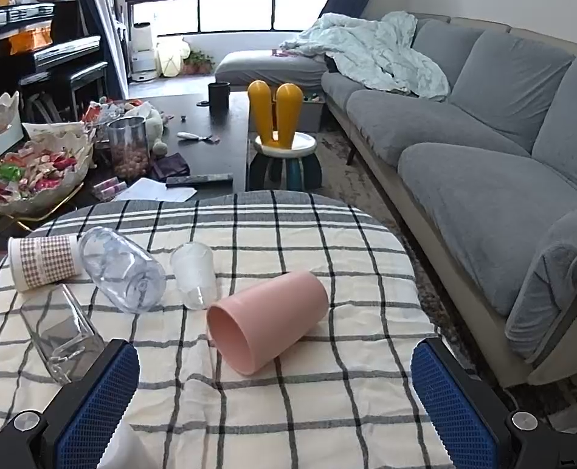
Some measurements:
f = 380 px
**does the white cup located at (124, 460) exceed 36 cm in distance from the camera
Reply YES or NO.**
NO

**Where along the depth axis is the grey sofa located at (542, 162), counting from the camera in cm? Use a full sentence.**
In this image, the depth of the grey sofa located at (542, 162) is roughly 114.0 cm.

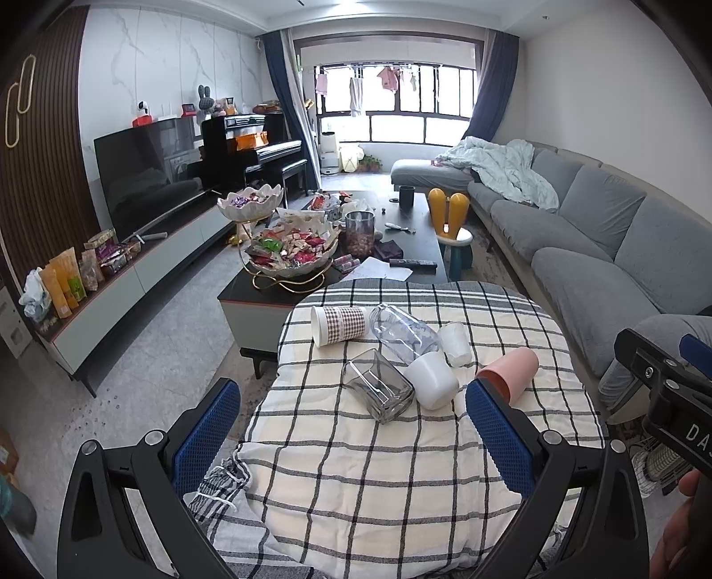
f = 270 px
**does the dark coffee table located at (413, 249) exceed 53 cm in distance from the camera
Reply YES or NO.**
YES

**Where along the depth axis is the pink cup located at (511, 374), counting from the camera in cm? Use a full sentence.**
In this image, the depth of the pink cup located at (511, 374) is roughly 32.9 cm.

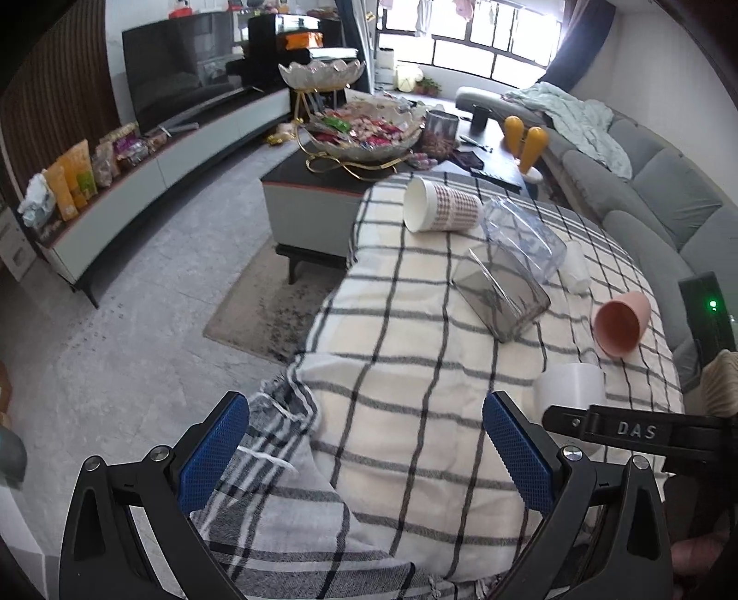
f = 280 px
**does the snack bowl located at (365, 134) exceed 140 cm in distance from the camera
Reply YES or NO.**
NO

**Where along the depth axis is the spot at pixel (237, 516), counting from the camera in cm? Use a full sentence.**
In this image, the depth of the spot at pixel (237, 516) is roughly 14.1 cm.

